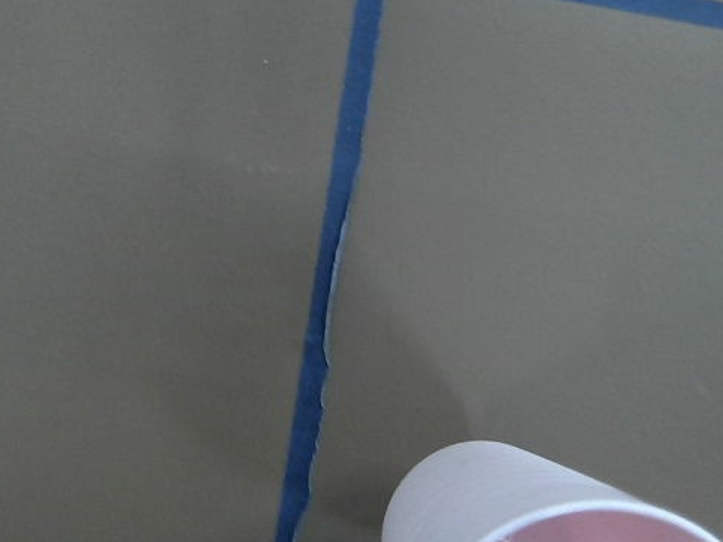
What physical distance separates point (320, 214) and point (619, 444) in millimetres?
137

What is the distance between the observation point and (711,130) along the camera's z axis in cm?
25.8

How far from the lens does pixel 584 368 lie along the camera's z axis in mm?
253

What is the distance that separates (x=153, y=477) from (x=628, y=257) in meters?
0.18

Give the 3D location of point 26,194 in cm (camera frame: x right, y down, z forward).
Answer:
(-11.3, -2.6, 23.2)

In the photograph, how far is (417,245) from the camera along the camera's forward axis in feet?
0.81

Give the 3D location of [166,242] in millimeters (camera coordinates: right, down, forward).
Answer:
(-67, -10, 237)

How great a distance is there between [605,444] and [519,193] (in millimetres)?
96

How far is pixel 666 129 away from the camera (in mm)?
256

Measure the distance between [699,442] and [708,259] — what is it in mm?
68

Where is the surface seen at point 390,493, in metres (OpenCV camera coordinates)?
(0.010, 0.079, 0.246)

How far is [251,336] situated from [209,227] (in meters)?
0.04

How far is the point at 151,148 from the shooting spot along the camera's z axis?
23.6 cm

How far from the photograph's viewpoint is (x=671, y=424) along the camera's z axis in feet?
0.84

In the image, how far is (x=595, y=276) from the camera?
0.25 metres

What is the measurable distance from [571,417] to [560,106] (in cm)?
11.2

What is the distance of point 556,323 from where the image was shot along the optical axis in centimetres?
25.2

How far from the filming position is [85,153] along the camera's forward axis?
23.4 cm
